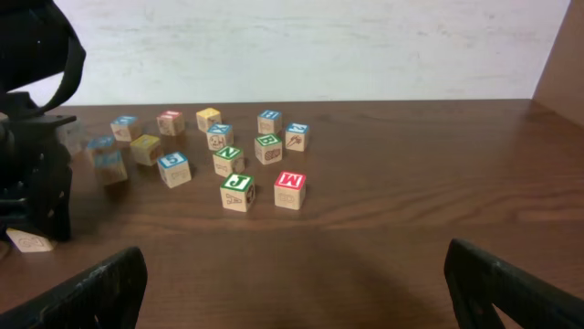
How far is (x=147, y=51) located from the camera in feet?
1.790

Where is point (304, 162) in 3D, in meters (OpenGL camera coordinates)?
(0.022, 0.001, -0.425)

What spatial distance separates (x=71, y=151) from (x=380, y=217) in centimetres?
44.3

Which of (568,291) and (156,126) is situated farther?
(156,126)

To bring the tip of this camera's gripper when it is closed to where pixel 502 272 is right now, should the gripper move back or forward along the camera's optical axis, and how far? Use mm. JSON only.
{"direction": "back", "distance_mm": 24}

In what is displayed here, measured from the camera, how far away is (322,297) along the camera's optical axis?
252 millimetres

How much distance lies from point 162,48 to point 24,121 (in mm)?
331

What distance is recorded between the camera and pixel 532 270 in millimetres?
273

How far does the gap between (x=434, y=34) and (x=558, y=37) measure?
253mm

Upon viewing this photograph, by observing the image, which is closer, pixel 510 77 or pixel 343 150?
pixel 343 150

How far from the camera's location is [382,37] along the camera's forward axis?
56.0cm

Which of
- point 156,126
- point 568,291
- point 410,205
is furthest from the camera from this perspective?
point 156,126

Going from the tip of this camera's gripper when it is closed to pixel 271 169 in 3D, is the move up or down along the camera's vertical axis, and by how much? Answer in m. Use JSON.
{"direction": "up", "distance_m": 0.026}

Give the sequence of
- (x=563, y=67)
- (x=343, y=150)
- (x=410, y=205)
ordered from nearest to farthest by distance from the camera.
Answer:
(x=410, y=205)
(x=343, y=150)
(x=563, y=67)

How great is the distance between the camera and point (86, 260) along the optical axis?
283 mm

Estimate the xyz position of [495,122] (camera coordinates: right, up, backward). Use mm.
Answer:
(377, 73, -535)

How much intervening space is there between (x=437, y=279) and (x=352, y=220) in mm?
98

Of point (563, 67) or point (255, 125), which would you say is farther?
point (563, 67)

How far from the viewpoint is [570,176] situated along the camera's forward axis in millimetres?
397

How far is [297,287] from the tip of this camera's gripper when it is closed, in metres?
0.182

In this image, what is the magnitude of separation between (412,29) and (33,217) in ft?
2.031

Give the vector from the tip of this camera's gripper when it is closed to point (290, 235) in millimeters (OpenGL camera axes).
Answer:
(2, -41, -215)

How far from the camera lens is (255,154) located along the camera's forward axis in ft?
1.444

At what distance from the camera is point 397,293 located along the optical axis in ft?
0.833

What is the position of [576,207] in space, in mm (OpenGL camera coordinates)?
(338, -53, -346)

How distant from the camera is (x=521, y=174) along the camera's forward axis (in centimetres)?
40.3

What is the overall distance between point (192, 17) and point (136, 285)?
53.7 cm
